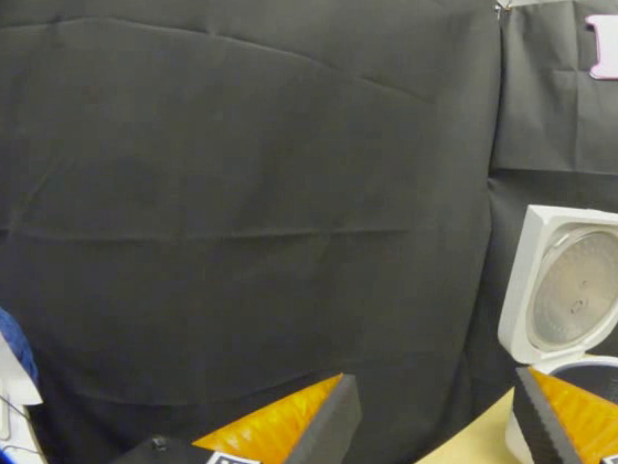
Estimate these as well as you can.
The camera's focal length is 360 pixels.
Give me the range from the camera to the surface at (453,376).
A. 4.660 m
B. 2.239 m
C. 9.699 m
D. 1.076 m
D.
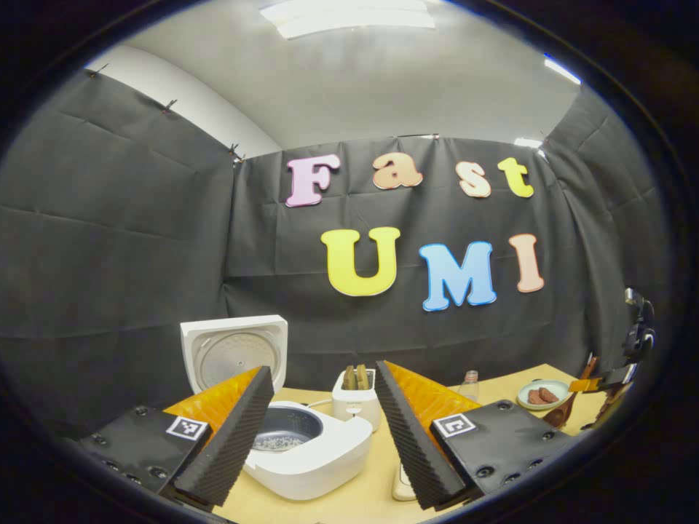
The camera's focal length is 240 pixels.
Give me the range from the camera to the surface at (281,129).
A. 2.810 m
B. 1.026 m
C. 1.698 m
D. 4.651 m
A.
